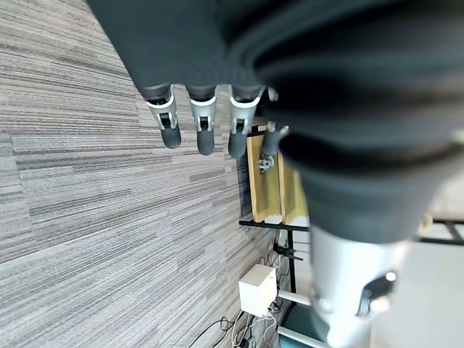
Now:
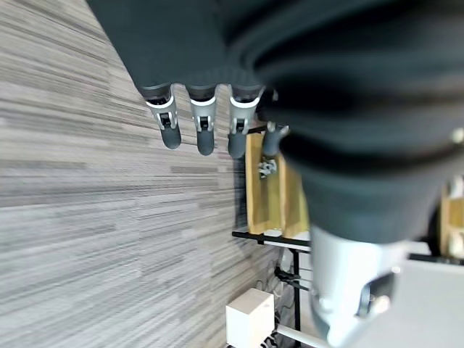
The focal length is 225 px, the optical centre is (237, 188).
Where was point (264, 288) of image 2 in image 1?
[266, 263]
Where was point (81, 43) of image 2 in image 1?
[114, 86]
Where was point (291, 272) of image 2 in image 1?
[286, 246]
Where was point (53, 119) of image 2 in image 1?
[104, 158]
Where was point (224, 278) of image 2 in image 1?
[235, 259]
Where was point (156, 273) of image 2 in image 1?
[187, 265]
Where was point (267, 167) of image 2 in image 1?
[267, 163]
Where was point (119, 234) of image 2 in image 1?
[159, 240]
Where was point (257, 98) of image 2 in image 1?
on the gripper
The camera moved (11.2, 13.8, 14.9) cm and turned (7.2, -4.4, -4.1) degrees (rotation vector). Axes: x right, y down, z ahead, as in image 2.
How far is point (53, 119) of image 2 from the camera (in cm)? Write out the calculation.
Same point in image 1: (104, 158)
Lens distortion: small
Without the rotation = (104, 158) rotated by (-7.2, 4.4, 4.1) degrees = (129, 179)
Shift in x = 129 - 53 = 76 px
Pixels from centre = 129 - 237 = -108 px
Depth = (focal length * move right - pixels from centre * move ahead) / shift = (225 * 11.2 - (-108) * 14.9) / 76 = (2520 - (-1609.2)) / 76 = 4129.2 / 76 = 54.3 cm
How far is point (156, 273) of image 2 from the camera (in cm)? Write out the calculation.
Same point in image 1: (187, 265)
Lens distortion: small
Without the rotation = (187, 265) rotated by (-7.2, 4.4, 4.1) degrees = (196, 293)
Shift in x = 196 - 156 = 40 px
Pixels from centre = 196 - 237 = -41 px
Depth = (focal length * move right - pixels from centre * move ahead) / shift = (225 * 11.2 - (-41) * 14.9) / 40 = (2520 - (-610.9)) / 40 = 3130.9 / 40 = 78.3 cm
